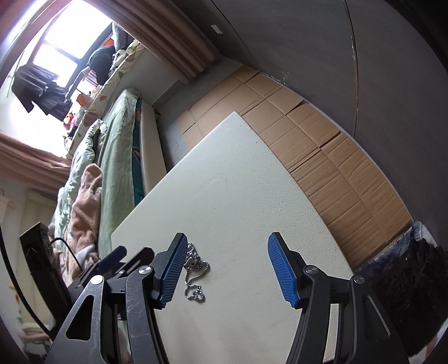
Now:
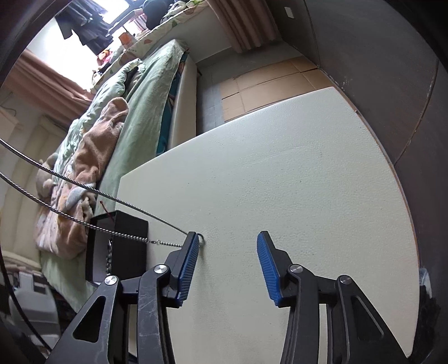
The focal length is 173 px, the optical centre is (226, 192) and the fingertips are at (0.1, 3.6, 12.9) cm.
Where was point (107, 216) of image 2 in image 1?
[109, 268]
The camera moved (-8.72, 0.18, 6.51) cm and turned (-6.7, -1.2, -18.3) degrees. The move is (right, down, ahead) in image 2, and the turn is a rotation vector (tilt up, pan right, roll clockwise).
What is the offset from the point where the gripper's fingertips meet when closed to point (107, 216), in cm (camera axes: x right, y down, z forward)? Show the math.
Match in image 1: (109, 268)
Lens distortion: too large to triangulate
Depth by eye ≈ 21.4 cm
Right of the camera ≈ -17.9 cm
Down from the camera ≈ 3.6 cm
From the fingertips = (right, down, depth) - fingertips = (-17.9, 3.6, 21.4) - (0.1, 3.6, 12.9) = (-18.0, 0.0, 8.5) cm
Between the fingers? no
